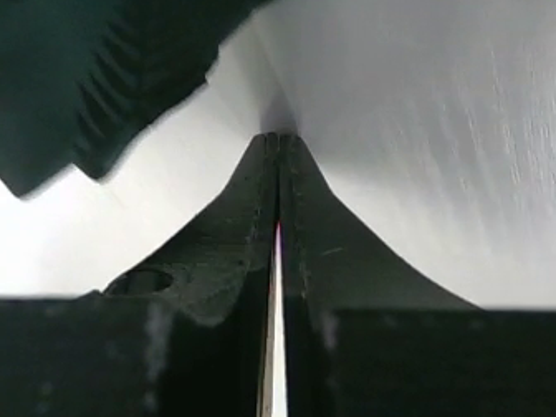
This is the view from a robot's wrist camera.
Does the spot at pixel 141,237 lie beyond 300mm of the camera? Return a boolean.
False
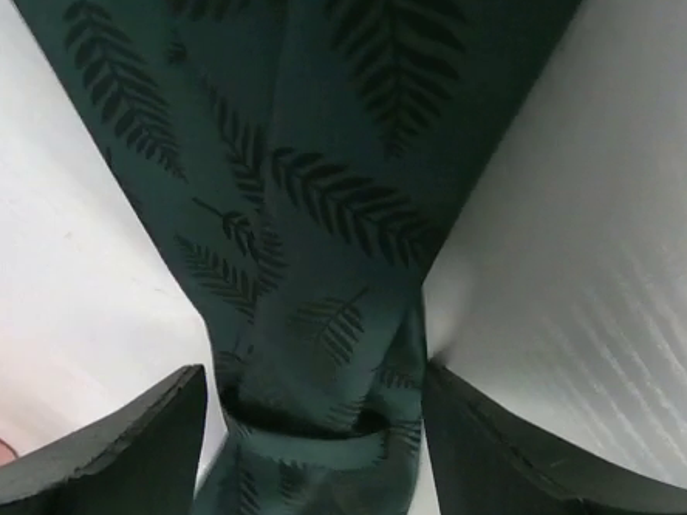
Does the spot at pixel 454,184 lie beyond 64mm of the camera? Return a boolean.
True
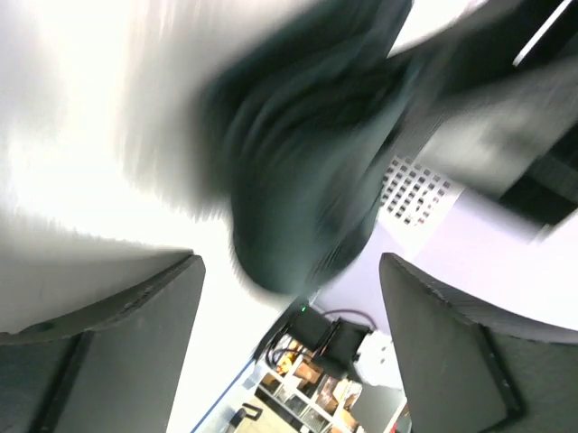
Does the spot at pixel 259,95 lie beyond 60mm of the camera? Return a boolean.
True
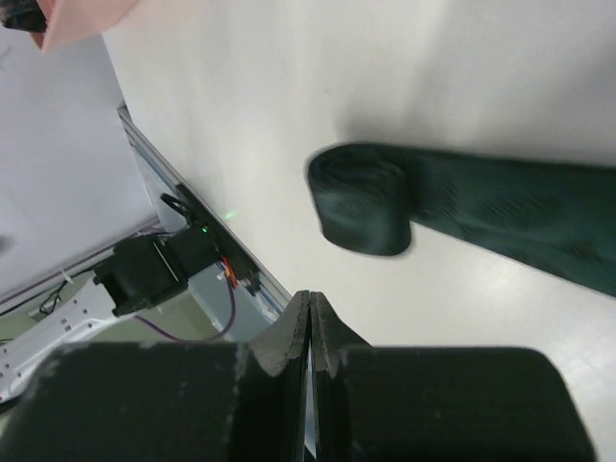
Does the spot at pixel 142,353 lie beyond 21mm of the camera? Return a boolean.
True
